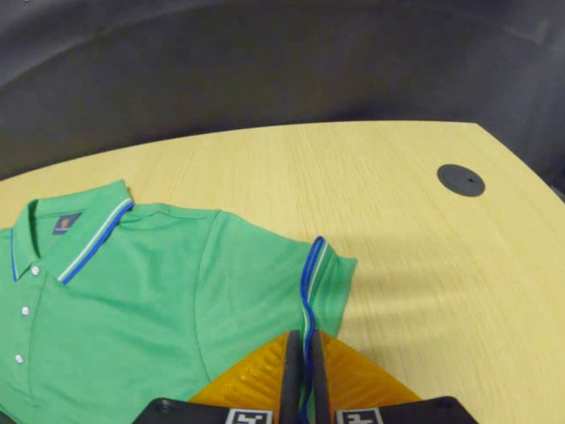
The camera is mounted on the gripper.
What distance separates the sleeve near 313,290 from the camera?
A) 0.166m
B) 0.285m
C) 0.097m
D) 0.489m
A
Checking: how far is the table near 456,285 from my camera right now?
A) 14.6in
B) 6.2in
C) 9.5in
B
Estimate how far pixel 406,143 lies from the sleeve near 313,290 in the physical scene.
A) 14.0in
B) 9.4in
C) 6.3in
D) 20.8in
B
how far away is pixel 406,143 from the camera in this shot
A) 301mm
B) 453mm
A
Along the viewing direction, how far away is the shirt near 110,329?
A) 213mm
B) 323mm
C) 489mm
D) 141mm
D
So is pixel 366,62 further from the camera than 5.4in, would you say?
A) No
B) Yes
B
